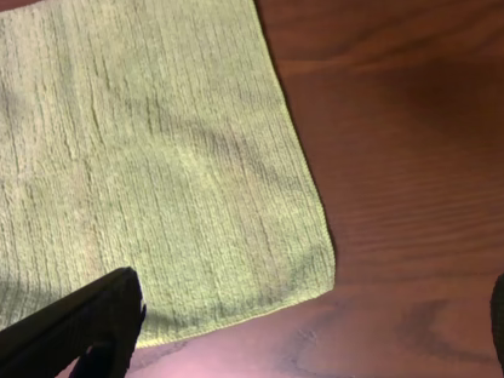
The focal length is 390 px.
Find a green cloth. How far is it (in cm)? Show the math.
Position in the image: (115, 154)
Endpoints: (49, 1), (146, 346)
Size in the image = √((146 - 49)² + (346 - 1)²) = 358 px
Real size ≈ 30.0 cm
Distance = focal length × real size / size in the image = 390 × 30.0 / 358 = 32.7 cm
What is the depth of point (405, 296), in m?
0.29
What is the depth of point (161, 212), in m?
0.30
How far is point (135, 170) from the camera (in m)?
0.31
